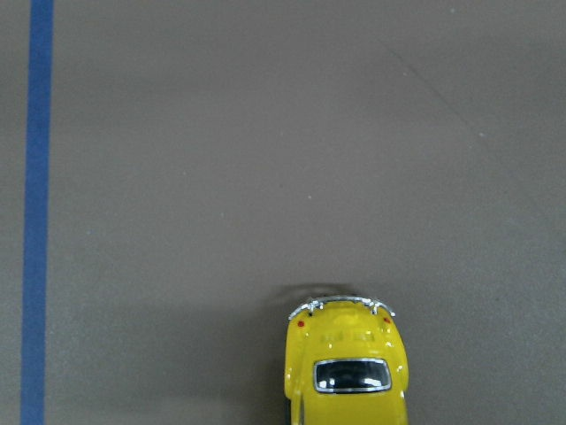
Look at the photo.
If I drew a straight line from the spot at column 11, row 60 to the spot at column 382, row 199, how long would it be? (Unit: cm) No need to be exact. Answer in JSON. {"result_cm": 18}
Please report the distance between the lens and the spot at column 236, row 323. (Unit: cm) No need to be exact. Answer in JSON. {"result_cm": 18}
How far from the camera would you say the spot at column 182, row 344 is? (Unit: cm) No need to be exact. Answer in JSON. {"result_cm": 18}
the camera and the spot at column 279, row 304 more than 8 centimetres apart? Answer in JSON. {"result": true}
distance from camera to the spot at column 123, row 204? (Unit: cm) No need to be exact. Answer in JSON. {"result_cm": 18}
Would you say the spot at column 11, row 60 lies more than 10 centimetres from where the camera is? Answer in JSON. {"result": true}
